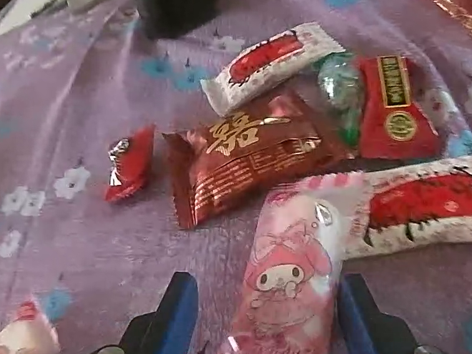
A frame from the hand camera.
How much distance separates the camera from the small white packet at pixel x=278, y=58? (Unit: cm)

19.5 cm.

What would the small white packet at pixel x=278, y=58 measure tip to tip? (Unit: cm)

7.6 cm.

